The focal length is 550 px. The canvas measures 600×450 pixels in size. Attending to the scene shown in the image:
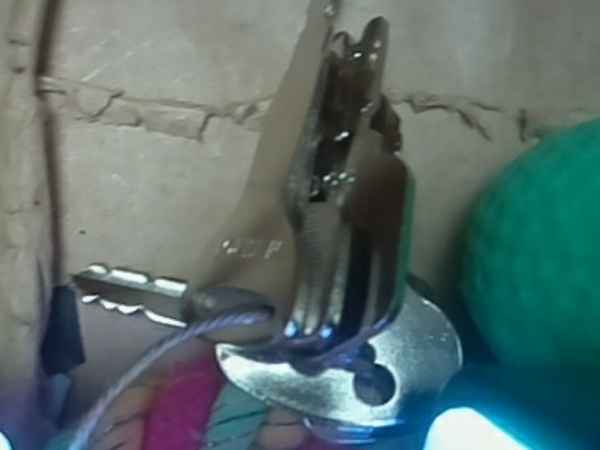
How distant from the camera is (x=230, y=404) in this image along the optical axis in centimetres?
7.6

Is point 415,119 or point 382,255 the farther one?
point 415,119

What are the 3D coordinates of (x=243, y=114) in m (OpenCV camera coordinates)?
(-0.009, -0.017, 0.086)

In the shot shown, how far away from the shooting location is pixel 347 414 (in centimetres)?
7.7

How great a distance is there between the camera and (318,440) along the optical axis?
80 mm

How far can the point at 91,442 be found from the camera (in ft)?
0.221

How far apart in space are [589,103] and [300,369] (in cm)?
6.3

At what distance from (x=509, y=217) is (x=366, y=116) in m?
0.023

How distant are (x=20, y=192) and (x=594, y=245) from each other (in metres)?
0.077

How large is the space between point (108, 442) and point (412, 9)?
0.079 metres

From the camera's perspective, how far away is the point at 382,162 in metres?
0.075

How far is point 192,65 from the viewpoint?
0.084 metres

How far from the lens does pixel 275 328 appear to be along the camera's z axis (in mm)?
69

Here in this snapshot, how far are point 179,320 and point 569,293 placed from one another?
51mm

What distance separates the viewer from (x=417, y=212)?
90mm

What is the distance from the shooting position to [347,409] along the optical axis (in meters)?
0.077

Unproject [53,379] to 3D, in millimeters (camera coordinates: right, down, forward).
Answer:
(-38, 25, 81)

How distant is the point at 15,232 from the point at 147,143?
0.025m

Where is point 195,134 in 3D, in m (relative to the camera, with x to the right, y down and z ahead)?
(-0.016, -0.014, 0.085)

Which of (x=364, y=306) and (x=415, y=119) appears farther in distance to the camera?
(x=415, y=119)
